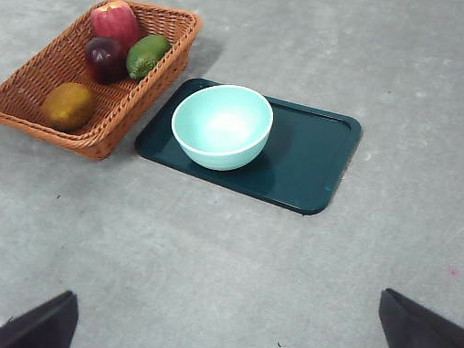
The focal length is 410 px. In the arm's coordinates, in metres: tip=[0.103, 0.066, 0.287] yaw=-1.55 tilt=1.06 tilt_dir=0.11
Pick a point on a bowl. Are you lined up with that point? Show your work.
Bowl: at (222, 125)
Where the gripper would land if lowered vertically: below the image
Offset right in the image ≈ -0.045 m
Offset up in the image ≈ 0.361 m
Image right, in the arm's axes = (cos(yaw), sin(yaw)) = (cos(-1.55), sin(-1.55)) = (0.021, -1.000)
Image up, in the arm's axes = (-sin(yaw), cos(yaw)) = (1.000, 0.021)
Move = offset right × image right + offset up × image up = -0.045 × (0.021, -1.000) + 0.361 × (1.000, 0.021) = (0.360, 0.053) m
New position = tip + move = (0.103, 0.066) + (0.360, 0.053) = (0.463, 0.119) m
Distance to move = √(0.360² + 0.053²) = 0.364 m
Lined up (within 0.02 m)? 0.364 ≥ 0.02, so no
